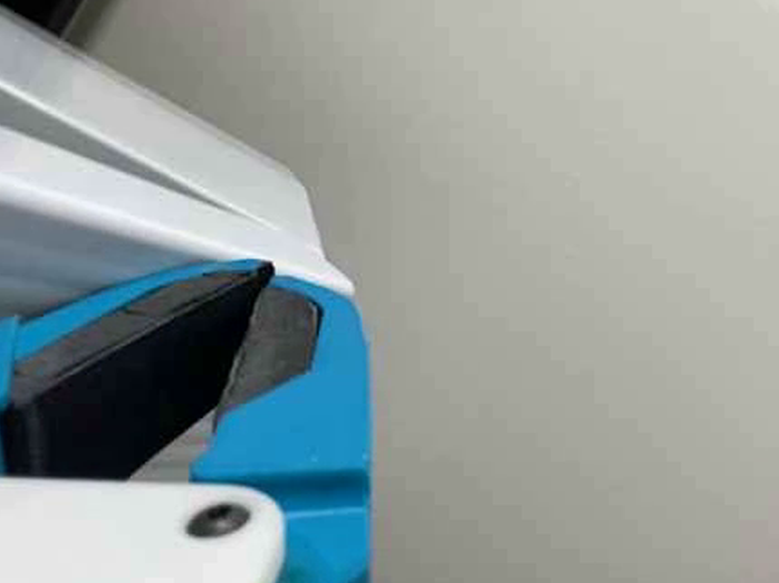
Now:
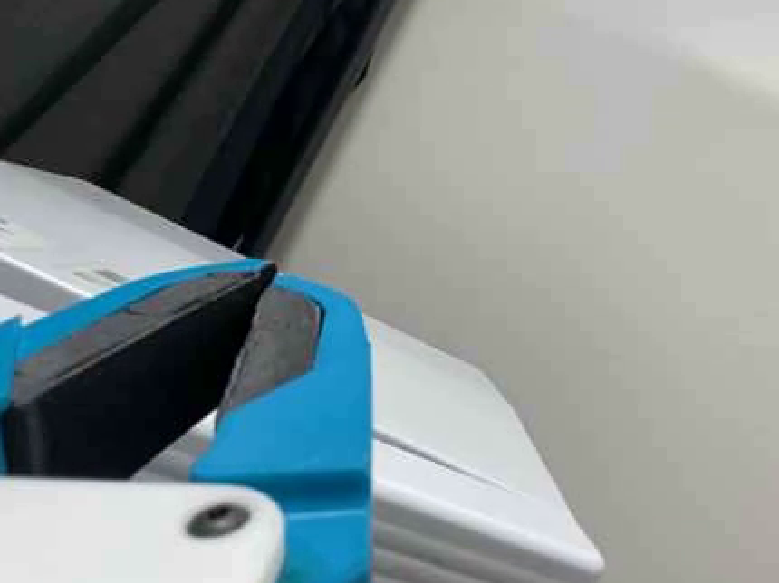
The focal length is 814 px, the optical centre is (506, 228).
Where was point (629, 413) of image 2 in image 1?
[445, 245]
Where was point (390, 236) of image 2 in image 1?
[204, 39]
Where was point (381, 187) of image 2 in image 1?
out of view
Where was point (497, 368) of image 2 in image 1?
[313, 191]
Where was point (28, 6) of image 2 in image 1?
out of view
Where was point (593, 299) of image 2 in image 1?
[420, 128]
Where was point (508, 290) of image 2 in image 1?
[331, 111]
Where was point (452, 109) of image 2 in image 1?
out of view
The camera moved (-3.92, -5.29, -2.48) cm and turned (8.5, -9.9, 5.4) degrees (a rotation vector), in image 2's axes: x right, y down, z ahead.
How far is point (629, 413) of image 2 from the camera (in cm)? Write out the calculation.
Same point in image 1: (445, 245)
Lens distortion: small
With the camera's turn undone = (445, 245) rotated by (-8.5, 9.9, -5.4) degrees = (594, 366)
Disparity in y = 366 - 413 = -47 px
Pixels from centre = 366 - 228 = 138 px
Depth = (focal length × move down - pixels from centre × move ahead) / disparity = (814 × (-5.29) - 138 × (-2.48)) / (-47) = (-4306.06 - (-342.24)) / (-47) = -3963.82 / (-47) = 84.3 cm
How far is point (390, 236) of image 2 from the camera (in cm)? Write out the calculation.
Same point in image 1: (204, 39)
Lens distortion: small
With the camera's turn undone = (204, 39) rotated by (-8.5, 9.9, -5.4) degrees = (351, 190)
Disparity in y = 190 - 236 = -46 px
Pixels from centre = 190 - 228 = -38 px
Depth = (focal length × move down - pixels from centre × move ahead) / disparity = (814 × (-5.29) - (-38) × (-2.48)) / (-46) = (-4306.06 - 94.24) / (-46) = -4400.3 / (-46) = 95.7 cm
